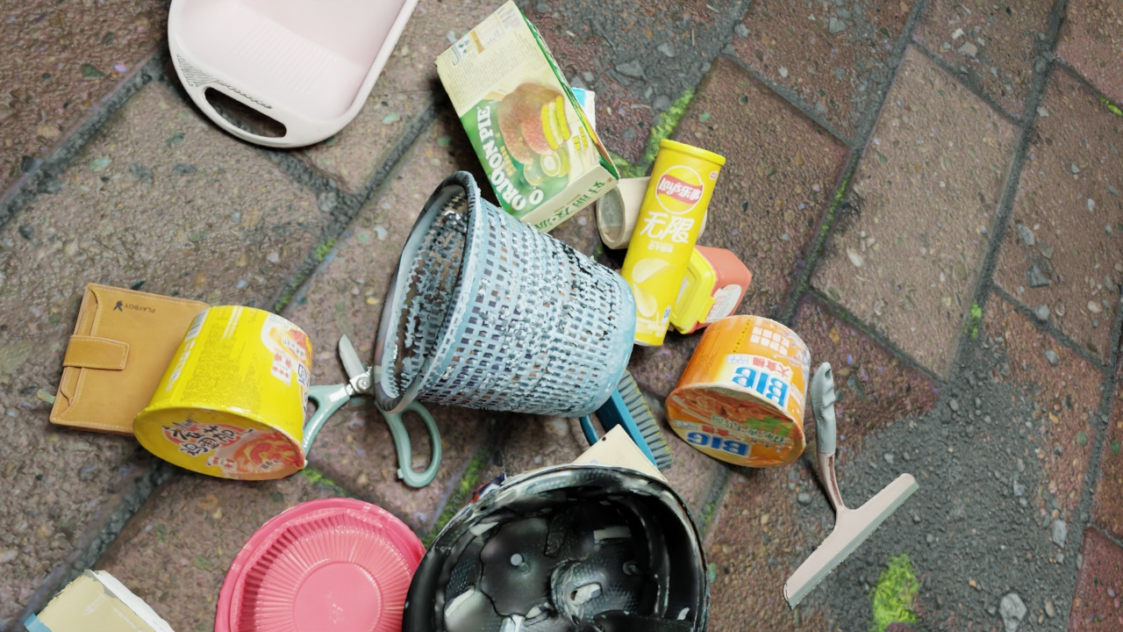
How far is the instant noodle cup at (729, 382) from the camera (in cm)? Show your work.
Edge pixels: (738, 315), (738, 465)
Physical span ≈ 16.4 cm
Apparent span = 465 - 315 = 150 px
Focal length ≈ 810 px
Distance from the camera = focal length × physical span / apparent span = 810 × 16.4 / 150 = 88.6 cm
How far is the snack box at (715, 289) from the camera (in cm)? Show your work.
Edge pixels: (719, 247), (689, 333)
Physical span ≈ 10.4 cm
Apparent span = √((719 - 689)² + (333 - 247)²) = 91 px
Distance from the camera = focal length × physical span / apparent span = 810 × 10.4 / 91 = 92.6 cm
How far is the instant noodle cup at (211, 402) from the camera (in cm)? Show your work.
Edge pixels: (133, 421), (305, 421)
Physical span ≈ 14.9 cm
Apparent span = 305 - 133 = 172 px
Distance from the camera = focal length × physical span / apparent span = 810 × 14.9 / 172 = 70.2 cm
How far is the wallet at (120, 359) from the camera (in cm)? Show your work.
Edge pixels: (146, 292), (111, 433)
Physical span ≈ 13.0 cm
Apparent span = √((146 - 111)² + (433 - 292)²) = 145 px
Distance from the camera = focal length × physical span / apparent span = 810 × 13.0 / 145 = 72.6 cm
